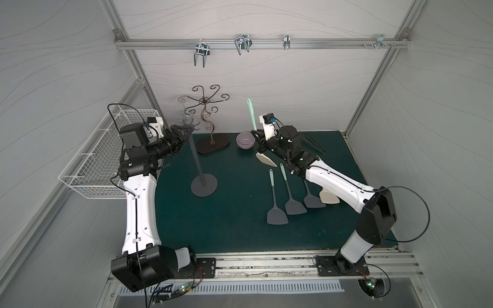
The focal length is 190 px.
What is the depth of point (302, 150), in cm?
63.7
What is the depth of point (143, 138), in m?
0.538
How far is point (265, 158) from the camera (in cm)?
79.0
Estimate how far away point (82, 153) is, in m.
0.617
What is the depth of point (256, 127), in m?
0.749
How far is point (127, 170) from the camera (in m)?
0.475
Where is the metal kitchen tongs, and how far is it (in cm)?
(323, 151), 114.3 cm
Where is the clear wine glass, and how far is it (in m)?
(182, 99), 0.937 m
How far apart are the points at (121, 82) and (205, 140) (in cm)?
50.1
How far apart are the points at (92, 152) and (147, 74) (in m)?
0.517
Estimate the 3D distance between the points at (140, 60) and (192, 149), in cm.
53.0
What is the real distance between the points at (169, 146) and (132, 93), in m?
0.437
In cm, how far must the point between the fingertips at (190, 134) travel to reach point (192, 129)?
3.9
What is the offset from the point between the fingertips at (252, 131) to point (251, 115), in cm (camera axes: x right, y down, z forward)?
-0.3, -5.8, -4.3
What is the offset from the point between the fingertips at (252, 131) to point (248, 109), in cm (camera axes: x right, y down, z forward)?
-1.5, -7.8, -5.1
